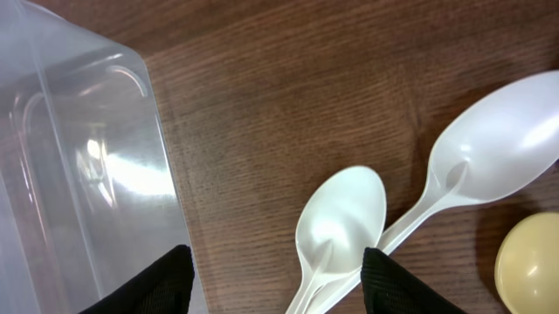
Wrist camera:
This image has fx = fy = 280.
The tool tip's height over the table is 53 mm.
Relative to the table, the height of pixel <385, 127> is 0 mm.
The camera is 141 mm above the table.
